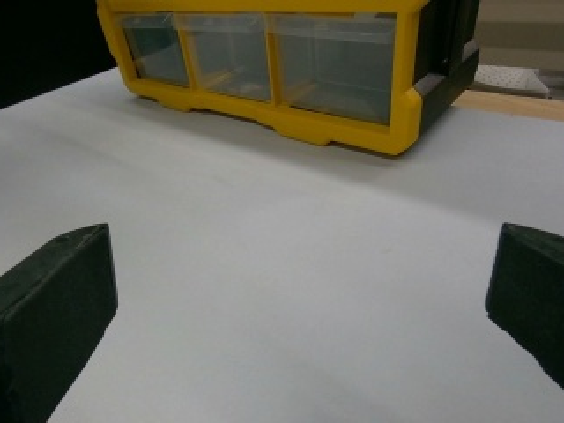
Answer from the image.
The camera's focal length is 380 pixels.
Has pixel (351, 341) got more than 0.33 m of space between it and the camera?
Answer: no
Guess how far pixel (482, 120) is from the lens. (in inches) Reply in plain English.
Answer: The depth of pixel (482, 120) is 13.6 in.
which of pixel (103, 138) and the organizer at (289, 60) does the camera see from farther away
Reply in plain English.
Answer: From the camera's viewpoint, the farther of pixel (103, 138) and the organizer at (289, 60) is pixel (103, 138).
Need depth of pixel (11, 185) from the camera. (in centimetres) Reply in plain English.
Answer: The distance between the lens and pixel (11, 185) is 34.5 cm.
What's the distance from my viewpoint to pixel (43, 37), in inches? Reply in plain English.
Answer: Along the camera's viewing axis, pixel (43, 37) is 35.6 in out.
